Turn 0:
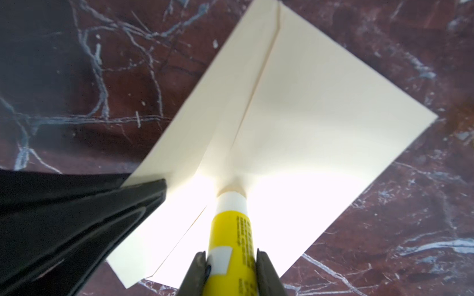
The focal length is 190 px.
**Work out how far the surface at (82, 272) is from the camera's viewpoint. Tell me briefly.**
Close to 0.079 m.

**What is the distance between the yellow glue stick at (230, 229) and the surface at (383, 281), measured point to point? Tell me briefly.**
Approximately 0.185 m.

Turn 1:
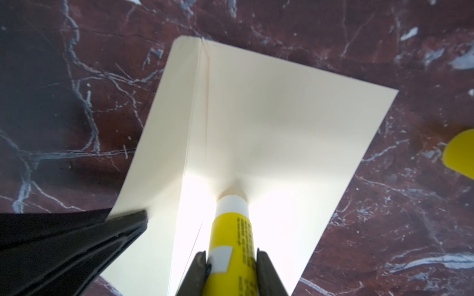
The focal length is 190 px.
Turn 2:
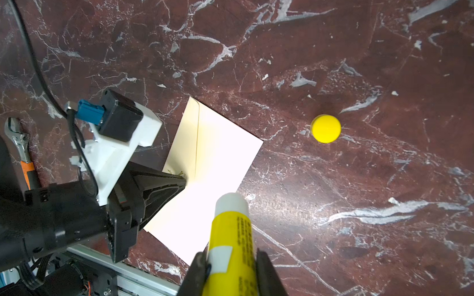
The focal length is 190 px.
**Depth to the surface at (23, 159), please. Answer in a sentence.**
Its depth is about 0.376 m.

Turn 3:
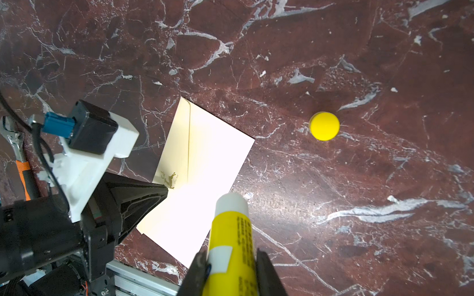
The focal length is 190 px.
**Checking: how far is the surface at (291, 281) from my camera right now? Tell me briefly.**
0.249 m, roughly.

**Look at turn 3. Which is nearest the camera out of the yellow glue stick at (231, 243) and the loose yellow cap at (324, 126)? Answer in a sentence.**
It looks like the yellow glue stick is nearer.

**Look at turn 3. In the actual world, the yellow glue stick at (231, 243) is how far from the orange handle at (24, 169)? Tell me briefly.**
approx 0.514 m

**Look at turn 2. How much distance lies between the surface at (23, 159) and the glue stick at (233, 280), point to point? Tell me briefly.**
Around 0.531 m, point to point.

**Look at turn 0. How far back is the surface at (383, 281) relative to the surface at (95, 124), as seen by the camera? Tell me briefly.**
0.076 m.

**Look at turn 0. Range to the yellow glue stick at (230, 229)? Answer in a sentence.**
I'd estimate 0.099 m.

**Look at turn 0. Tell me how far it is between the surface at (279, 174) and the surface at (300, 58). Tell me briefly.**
approx 0.064 m

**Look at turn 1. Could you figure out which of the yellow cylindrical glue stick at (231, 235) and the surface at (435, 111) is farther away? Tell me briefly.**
The surface at (435, 111), by depth.

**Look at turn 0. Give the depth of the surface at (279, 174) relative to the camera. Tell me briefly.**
Estimated at 0.127 m.

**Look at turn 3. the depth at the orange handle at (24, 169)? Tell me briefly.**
0.373 m or so.

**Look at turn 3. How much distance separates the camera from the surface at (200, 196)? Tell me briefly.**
Roughly 0.267 m from the viewpoint.

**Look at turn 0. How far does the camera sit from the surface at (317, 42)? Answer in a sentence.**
Its depth is about 0.097 m.

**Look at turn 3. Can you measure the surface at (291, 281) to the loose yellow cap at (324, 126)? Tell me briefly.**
About 0.191 m.

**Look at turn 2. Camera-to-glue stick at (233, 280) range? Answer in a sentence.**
The camera is 0.074 m from the glue stick at (233, 280).

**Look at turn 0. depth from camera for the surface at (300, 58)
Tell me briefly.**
Estimated at 0.099 m.

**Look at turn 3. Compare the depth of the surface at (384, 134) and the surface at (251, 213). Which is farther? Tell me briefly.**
Farther: the surface at (251, 213)

